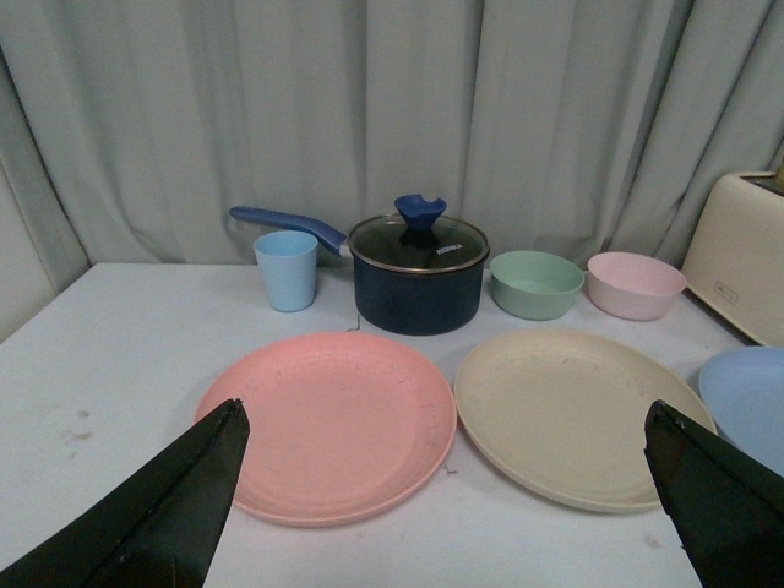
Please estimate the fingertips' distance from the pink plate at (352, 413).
Something like 37.0 centimeters.
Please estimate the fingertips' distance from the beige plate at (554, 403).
Something like 40.4 centimeters.
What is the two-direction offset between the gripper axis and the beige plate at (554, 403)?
Move 14.8 centimeters to the right and 25.1 centimeters down.
